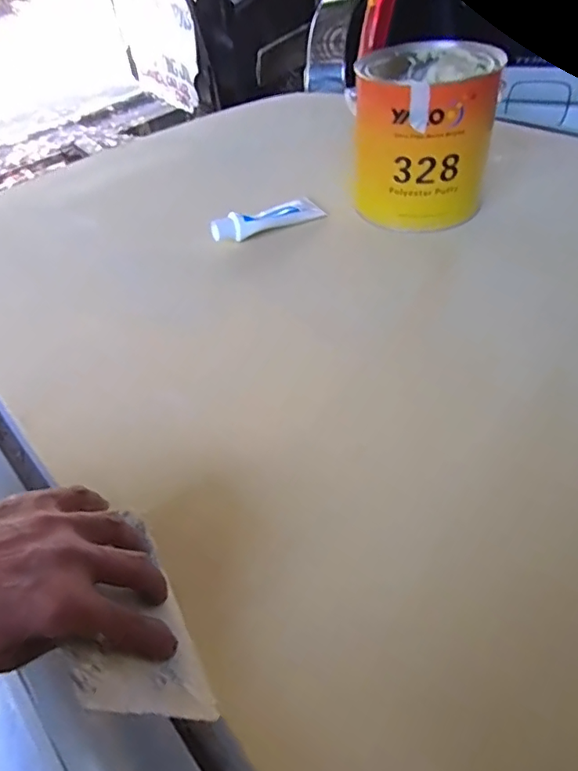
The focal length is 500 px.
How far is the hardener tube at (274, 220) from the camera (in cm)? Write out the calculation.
Opposite edges: (210, 233), (324, 212)
Actual span ≈ 14.4 cm
Span in the image = √((324 − 210)² + (233 − 212)²) = 116 px
Distance = focal length × actual span / span in the image = 500 × 14.4 / 116 = 62.1 cm
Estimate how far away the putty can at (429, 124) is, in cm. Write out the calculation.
Opposite edges: (429, 41), (429, 230)
Actual span ≈ 22.6 cm
Span in the image = 230 − 41 = 189 px
Distance = focal length × actual span / span in the image = 500 × 22.6 / 189 = 59.8 cm
